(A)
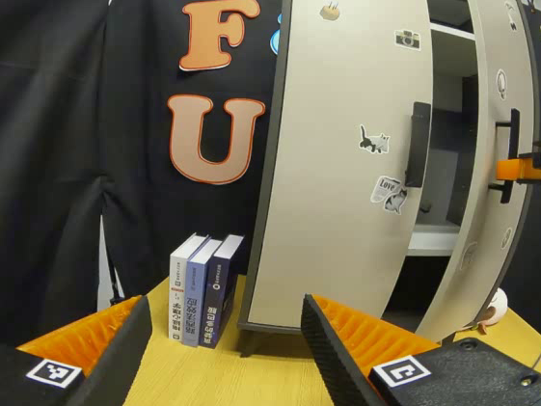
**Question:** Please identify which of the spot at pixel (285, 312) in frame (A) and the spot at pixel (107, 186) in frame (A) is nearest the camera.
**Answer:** The spot at pixel (285, 312) in frame (A)

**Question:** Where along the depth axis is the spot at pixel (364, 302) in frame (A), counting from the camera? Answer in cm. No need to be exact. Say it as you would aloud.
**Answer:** Fifty-eight centimetres

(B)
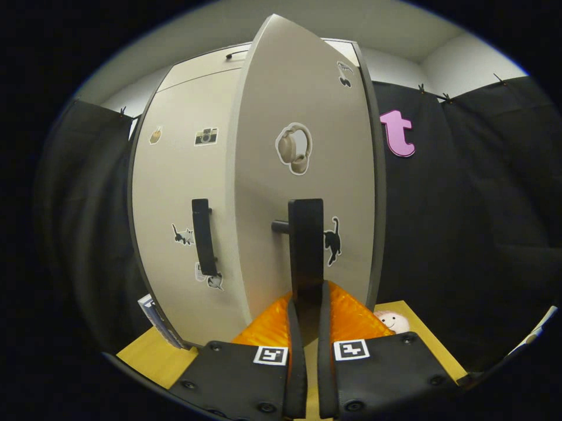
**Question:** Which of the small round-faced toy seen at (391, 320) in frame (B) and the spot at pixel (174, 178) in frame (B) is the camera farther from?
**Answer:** The small round-faced toy seen at (391, 320) in frame (B)

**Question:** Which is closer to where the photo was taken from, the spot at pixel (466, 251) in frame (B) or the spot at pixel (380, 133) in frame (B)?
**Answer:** The spot at pixel (380, 133) in frame (B)

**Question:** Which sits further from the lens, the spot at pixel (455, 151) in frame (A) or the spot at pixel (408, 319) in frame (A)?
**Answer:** The spot at pixel (455, 151) in frame (A)

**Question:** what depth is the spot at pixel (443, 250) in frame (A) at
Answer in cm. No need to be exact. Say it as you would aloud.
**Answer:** Fifty-five centimetres

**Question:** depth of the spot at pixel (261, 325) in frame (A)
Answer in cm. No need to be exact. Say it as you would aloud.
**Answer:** Sixty-one centimetres

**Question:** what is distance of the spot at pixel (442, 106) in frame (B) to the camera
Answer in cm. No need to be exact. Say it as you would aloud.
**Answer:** Twenty-nine centimetres

